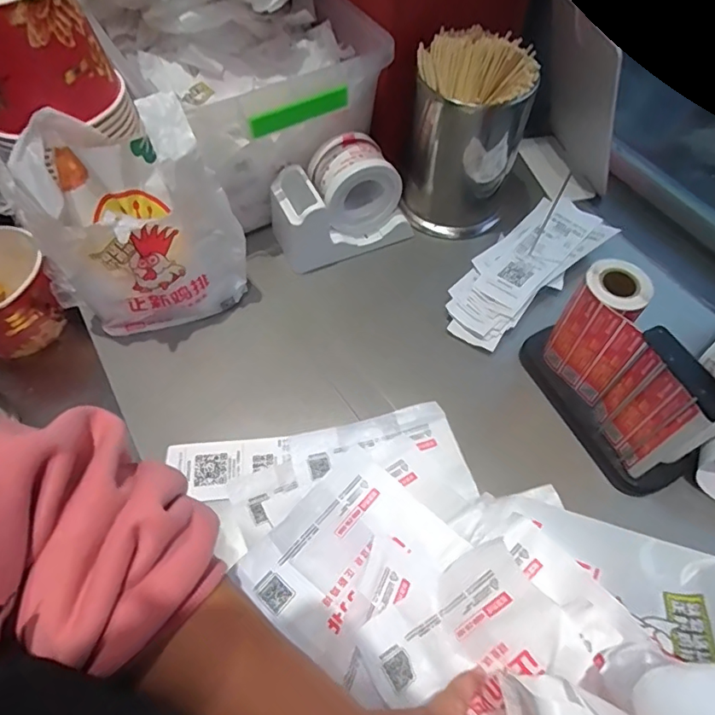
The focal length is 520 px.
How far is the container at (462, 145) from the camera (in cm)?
60.2
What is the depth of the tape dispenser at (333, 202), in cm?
58.8
